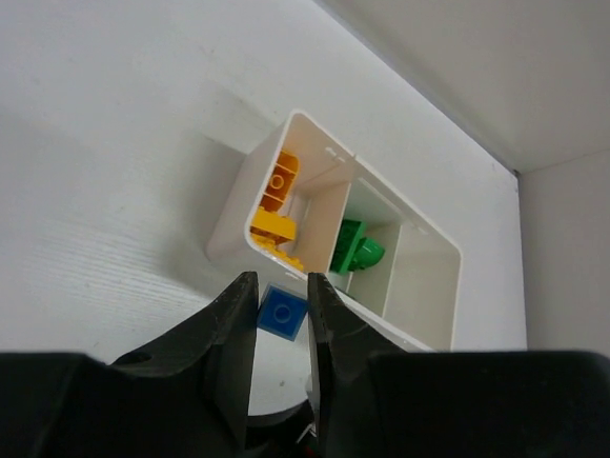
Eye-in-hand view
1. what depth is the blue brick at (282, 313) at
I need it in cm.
14.9 centimeters
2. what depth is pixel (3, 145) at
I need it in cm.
29.5 centimeters
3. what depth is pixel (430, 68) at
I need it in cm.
68.7 centimeters
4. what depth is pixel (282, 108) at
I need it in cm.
48.2 centimeters
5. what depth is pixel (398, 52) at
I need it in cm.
66.0 centimeters
